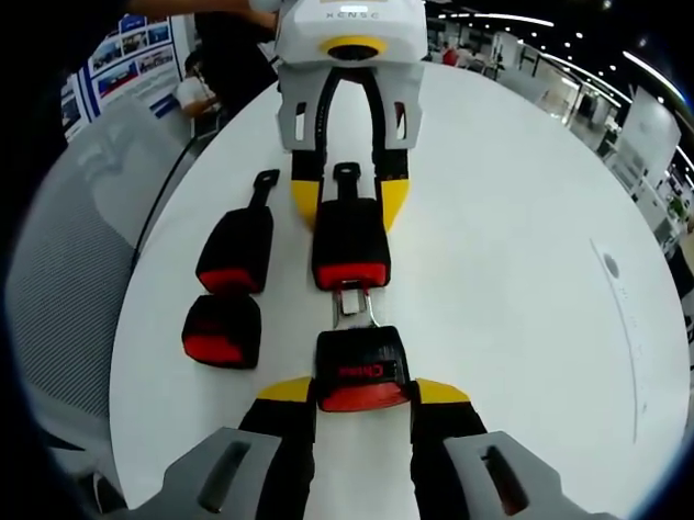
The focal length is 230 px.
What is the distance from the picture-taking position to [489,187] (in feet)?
0.78

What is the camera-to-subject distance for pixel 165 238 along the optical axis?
21.1 centimetres

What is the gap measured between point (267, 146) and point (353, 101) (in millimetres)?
233

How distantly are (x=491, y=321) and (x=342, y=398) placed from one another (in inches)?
4.87

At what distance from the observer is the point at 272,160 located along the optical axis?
275mm

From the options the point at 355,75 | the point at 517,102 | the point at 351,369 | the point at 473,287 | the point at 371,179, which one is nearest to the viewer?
the point at 351,369

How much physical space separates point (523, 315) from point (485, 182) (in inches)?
6.87

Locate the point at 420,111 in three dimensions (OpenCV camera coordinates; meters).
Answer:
(0.053, -0.111, 0.141)

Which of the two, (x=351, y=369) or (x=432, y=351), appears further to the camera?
(x=432, y=351)

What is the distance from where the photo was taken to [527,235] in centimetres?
19.5

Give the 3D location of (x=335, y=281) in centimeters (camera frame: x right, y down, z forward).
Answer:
(-0.8, 1.4, 15.6)

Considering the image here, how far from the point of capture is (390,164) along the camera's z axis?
0.16 metres

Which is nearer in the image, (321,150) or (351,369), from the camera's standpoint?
(351,369)

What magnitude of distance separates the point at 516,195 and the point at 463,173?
77 millimetres

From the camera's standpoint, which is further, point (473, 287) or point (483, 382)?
point (473, 287)

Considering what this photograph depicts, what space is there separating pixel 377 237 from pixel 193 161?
0.36 metres

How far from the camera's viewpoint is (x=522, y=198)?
0.23 metres

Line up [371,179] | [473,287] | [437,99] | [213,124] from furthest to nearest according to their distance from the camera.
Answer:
[213,124]
[437,99]
[371,179]
[473,287]

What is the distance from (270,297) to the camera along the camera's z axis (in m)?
0.17

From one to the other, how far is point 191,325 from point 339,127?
0.33 metres

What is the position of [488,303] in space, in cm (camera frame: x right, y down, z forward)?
(11.0, 3.3, 15.6)

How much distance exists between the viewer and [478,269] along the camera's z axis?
0.572 ft

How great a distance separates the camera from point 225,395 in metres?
0.12
